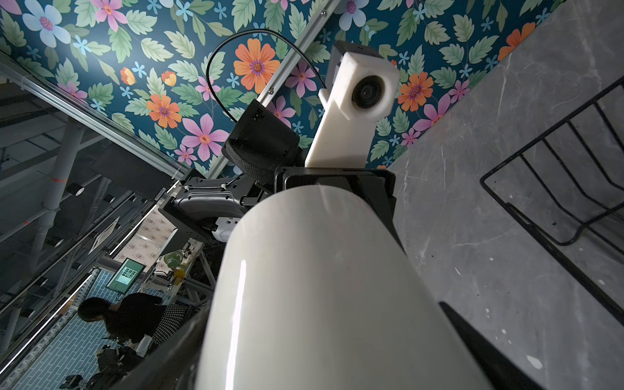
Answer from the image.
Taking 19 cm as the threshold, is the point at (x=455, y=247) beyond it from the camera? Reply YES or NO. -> YES
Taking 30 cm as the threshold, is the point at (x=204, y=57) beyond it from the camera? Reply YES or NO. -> YES
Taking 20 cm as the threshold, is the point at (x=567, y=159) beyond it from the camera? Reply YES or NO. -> YES
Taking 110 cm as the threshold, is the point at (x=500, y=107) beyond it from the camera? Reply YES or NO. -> NO
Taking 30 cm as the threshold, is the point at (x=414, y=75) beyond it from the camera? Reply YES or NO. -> YES
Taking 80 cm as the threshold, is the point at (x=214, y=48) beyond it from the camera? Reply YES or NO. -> NO
